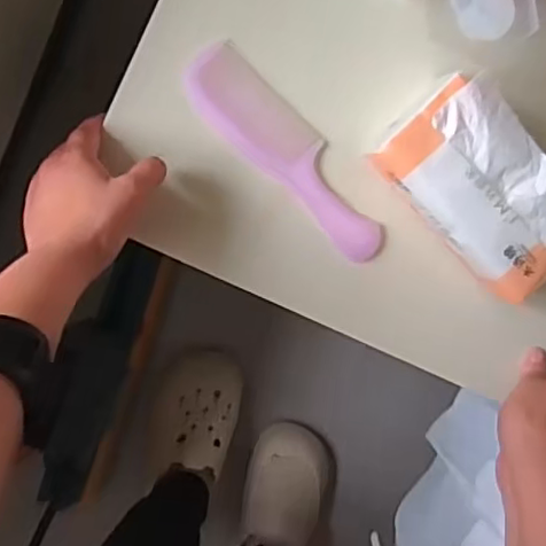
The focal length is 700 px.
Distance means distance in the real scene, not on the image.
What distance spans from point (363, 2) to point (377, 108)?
0.085 m

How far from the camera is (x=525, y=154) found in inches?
19.52

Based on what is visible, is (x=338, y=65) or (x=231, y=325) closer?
(x=338, y=65)

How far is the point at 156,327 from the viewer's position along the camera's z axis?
3.350ft

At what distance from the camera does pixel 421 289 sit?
59.0cm

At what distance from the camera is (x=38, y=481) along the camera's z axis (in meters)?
0.976

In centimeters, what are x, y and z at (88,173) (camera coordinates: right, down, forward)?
(-12.8, -7.0, 49.0)

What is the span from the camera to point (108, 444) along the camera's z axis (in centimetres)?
103.3

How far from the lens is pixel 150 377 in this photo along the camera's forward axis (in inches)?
41.59

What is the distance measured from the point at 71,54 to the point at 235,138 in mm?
511

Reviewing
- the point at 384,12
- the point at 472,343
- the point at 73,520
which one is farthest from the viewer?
the point at 73,520

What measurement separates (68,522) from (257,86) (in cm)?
68.5

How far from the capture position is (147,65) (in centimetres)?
54.8

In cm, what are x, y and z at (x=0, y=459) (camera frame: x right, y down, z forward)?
(-13.4, 9.1, 36.3)

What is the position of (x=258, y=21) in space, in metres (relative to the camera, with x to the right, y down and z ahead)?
(-0.012, -0.203, 0.548)

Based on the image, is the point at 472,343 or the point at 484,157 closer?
the point at 484,157

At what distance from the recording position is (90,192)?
18.96 inches

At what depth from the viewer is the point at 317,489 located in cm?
103.3

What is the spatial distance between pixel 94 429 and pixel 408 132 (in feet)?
2.219

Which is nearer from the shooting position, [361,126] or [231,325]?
[361,126]

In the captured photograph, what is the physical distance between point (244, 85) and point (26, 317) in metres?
0.254

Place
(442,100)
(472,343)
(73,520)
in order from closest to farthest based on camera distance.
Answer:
1. (442,100)
2. (472,343)
3. (73,520)

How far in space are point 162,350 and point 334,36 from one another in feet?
2.011
